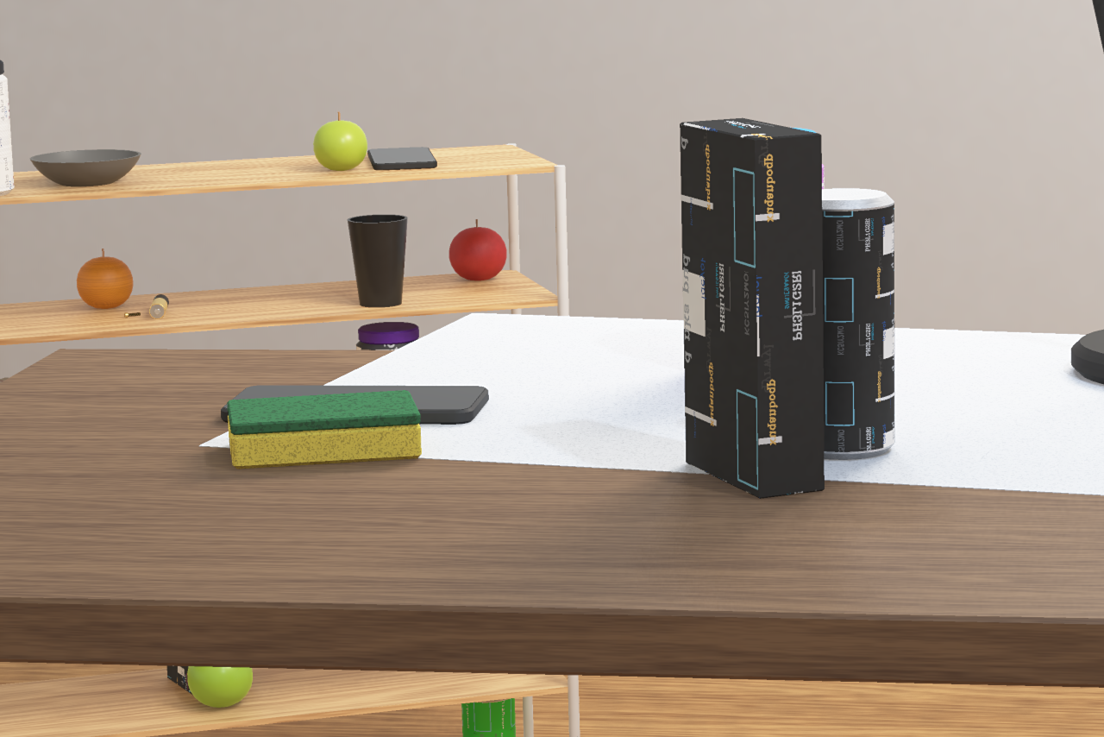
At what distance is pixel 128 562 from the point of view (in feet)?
4.168

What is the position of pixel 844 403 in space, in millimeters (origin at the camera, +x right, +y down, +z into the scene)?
(149, 18, 1420)

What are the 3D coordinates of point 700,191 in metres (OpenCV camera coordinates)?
(0.074, -0.088, 1.381)

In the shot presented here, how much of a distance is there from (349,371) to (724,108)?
10.351 feet

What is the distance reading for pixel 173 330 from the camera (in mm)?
3153

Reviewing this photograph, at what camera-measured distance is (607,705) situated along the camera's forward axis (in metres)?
3.801

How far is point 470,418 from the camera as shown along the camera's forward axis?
1.540 m

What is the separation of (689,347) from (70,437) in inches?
14.18

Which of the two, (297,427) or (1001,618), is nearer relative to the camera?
(1001,618)

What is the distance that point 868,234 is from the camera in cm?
140.5

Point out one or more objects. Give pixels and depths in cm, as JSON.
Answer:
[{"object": "can", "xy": [858, 323], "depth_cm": 141.2}, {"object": "box", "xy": [753, 305], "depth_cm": 133.8}]

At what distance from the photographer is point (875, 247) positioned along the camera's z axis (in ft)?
4.622

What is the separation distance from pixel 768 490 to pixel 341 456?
9.27 inches

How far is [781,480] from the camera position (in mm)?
1356

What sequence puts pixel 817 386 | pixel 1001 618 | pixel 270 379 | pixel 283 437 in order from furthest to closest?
pixel 270 379 > pixel 283 437 > pixel 817 386 > pixel 1001 618

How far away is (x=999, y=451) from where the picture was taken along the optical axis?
143.8 centimetres

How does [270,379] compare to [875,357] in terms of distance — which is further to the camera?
[270,379]

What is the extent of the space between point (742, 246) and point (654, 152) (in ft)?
11.647
